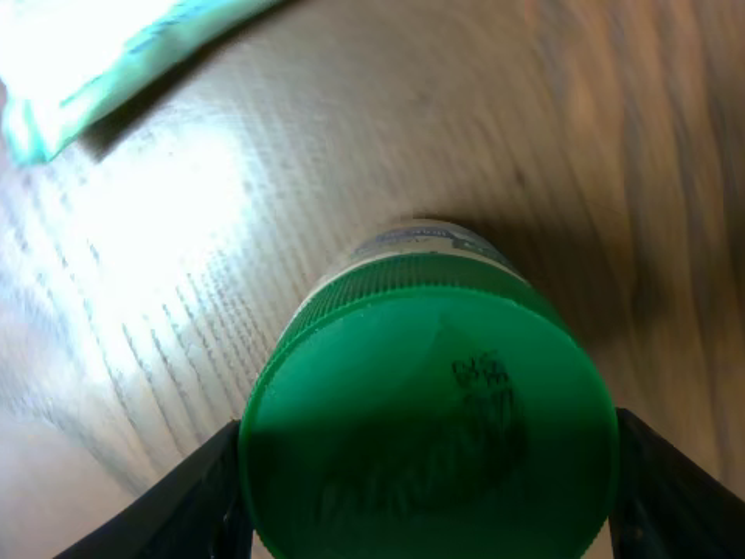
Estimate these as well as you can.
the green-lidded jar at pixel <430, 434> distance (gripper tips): 1.5cm
